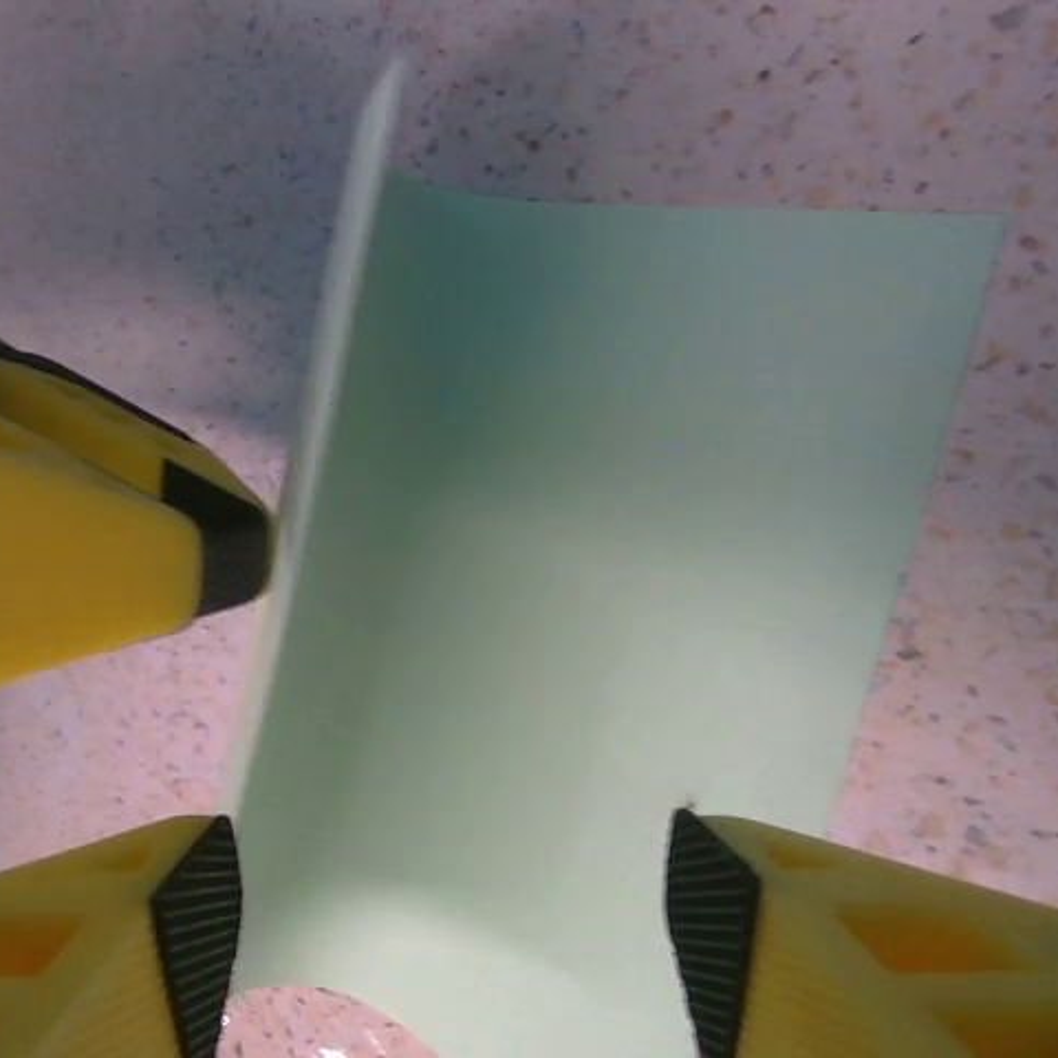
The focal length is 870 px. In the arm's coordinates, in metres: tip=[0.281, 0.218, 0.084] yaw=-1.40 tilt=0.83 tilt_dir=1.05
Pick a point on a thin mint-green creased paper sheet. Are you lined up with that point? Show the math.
Thin mint-green creased paper sheet: pixel (611, 463)
Going straight down, the gripper lands at: (734, 742)
Error right in the picture: about -0.023 m
Error up in the picture: about 0.051 m
Picture right, in the arm's axes = (cos(yaw), sin(yaw)) = (cos(-1.40), sin(-1.40)) = (0.170, -0.985)
Picture up, in the arm's axes = (-sin(yaw), cos(yaw)) = (0.985, 0.170)
Move = error right * picture right + error up * picture up = -0.023 * (0.170, -0.985) + 0.051 * (0.985, 0.170) = (0.046, 0.031) m
Target = tip + move = (0.281, 0.218) + (0.046, 0.031) = (0.327, 0.249) m
Length of the move = sqrt(0.046^2 + 0.031^2) = 0.055 m
Lined up (within 0.02 m)? 0.055 >= 0.02, so no
